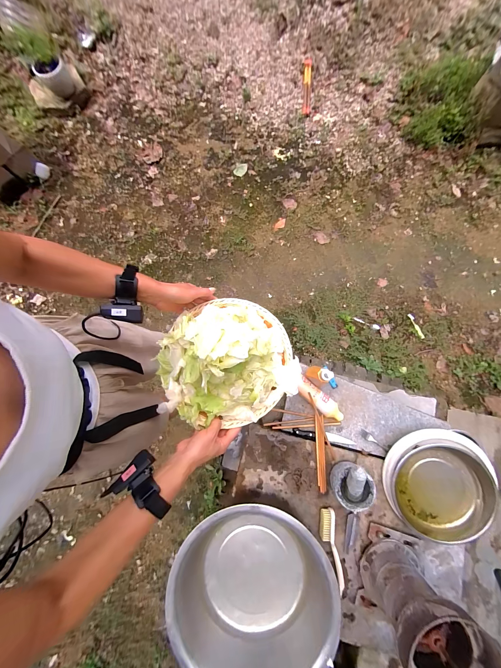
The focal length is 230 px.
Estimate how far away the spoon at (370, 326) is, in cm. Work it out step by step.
Opposite edges: (353, 319), (380, 328)
True span across the line of sight ≈ 17.9 cm
Span in the image = √((380 − 353)² + (328 − 319)²) = 28 px
Distance from the camera = focal length × true span / span in the image = 230 × 17.9 / 28 = 147.0 cm
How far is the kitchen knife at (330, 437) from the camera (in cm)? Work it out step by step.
Opposite edges: (290, 430), (355, 442)
True span across the line of sight ≈ 22.6 cm
Span in the image = √((355 − 290)² + (442 − 430)²) = 66 px
Distance from the camera = focal length × true span / span in the image = 230 × 22.6 / 66 = 78.8 cm
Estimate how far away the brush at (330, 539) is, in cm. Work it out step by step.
Opposite edges: (329, 507), (341, 597)
True span across the line of sight ≈ 27.1 cm
Span in the image = √((341 − 329)² + (597 − 507)²) = 91 px
Distance from the camera = focal length × true span / span in the image = 230 × 27.1 / 91 = 68.5 cm
